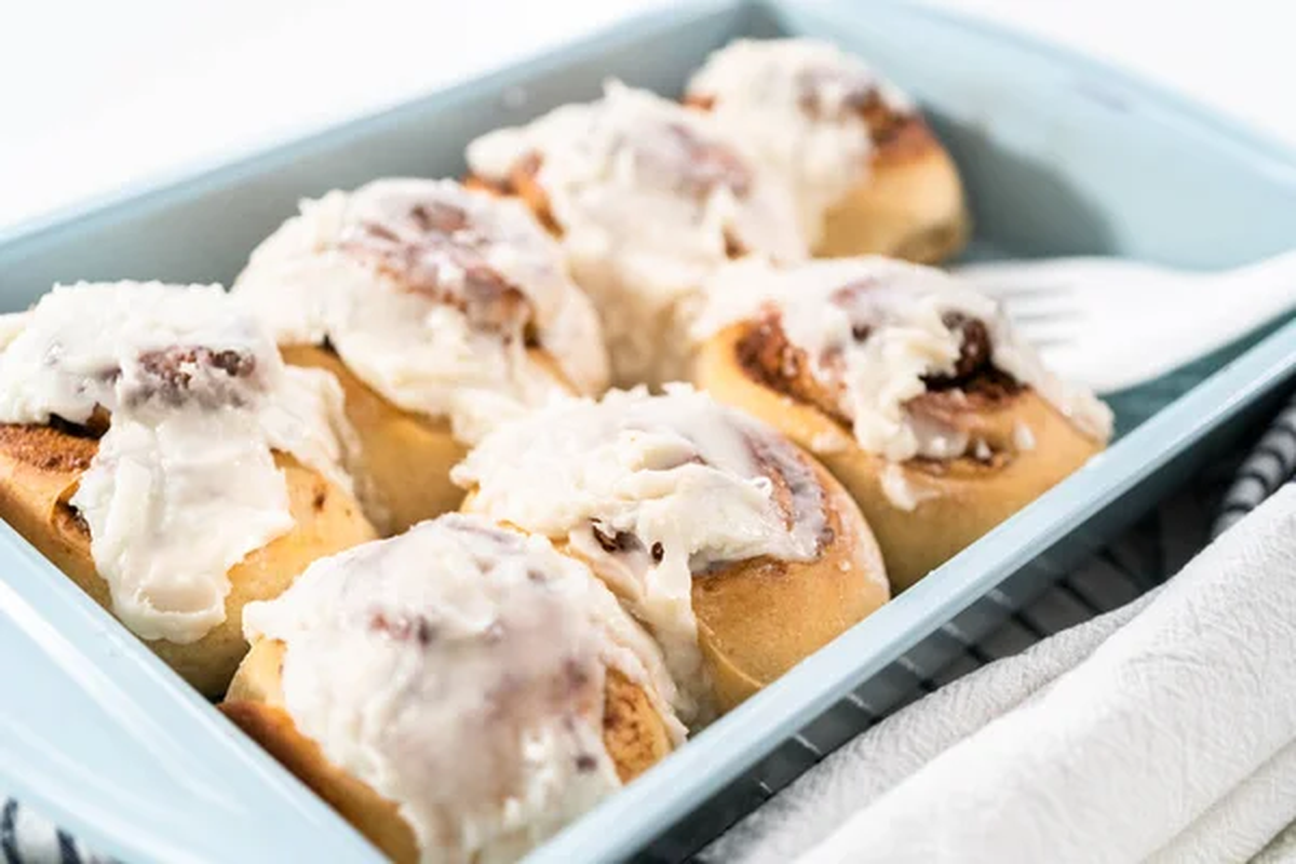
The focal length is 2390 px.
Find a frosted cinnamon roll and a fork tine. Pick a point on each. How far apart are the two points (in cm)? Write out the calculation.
Frosted cinnamon roll: pixel (687, 532), depth ≈ 44.0 cm
Fork tine: pixel (1014, 290), depth ≈ 60.9 cm
Gap in the image plane ≈ 10.2 cm
Depth gap = 60.9 - 44.0 = 16.9 cm
Distance = √(gap in the image plane² + depth gap²) = √(10.2² + 16.9²) = 19.7 cm
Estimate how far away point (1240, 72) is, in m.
0.769
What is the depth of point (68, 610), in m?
0.406
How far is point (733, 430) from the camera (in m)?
0.468
